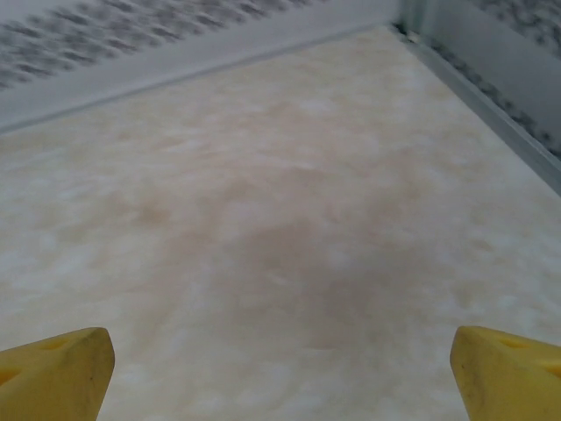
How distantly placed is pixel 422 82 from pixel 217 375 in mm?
367

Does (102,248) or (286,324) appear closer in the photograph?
(286,324)

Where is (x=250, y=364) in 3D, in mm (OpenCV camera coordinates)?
(-21, 102, 233)

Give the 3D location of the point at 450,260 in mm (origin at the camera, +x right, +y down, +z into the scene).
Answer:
(127, 35, 257)

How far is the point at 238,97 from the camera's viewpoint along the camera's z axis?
426mm

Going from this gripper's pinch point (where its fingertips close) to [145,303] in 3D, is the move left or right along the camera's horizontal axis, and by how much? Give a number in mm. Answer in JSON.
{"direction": "left", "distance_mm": 108}

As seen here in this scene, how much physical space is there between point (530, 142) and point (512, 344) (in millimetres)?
372

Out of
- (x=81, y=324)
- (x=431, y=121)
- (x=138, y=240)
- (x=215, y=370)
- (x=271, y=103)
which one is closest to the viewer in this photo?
(x=215, y=370)

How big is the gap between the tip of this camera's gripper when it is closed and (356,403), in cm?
14.9

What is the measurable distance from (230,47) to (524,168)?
39.6 cm

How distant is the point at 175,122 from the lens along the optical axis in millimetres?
413

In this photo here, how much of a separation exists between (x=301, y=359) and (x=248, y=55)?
0.424 metres

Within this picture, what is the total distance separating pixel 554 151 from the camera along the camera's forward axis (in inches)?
13.87

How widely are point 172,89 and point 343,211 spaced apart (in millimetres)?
306

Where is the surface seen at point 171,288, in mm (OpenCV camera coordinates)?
(-88, 60, 277)

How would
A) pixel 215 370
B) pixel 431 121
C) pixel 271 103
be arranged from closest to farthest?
pixel 215 370, pixel 431 121, pixel 271 103

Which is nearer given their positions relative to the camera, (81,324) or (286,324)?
(286,324)

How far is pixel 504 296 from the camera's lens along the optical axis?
0.236 meters

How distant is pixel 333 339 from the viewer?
23.5cm

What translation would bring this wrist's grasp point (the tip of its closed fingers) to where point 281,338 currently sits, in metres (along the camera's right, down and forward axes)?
(0.000, 0.052, 0.147)

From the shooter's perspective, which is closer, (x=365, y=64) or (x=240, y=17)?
(x=365, y=64)

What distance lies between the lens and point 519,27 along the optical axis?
1.168 ft

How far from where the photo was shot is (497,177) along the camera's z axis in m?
0.297

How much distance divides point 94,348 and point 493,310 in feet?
0.791

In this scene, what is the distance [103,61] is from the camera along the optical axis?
1.519 ft

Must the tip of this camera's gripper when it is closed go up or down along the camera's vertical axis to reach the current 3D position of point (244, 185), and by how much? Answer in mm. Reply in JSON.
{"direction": "up", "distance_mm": 63}

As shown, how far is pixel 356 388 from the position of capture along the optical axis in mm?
215
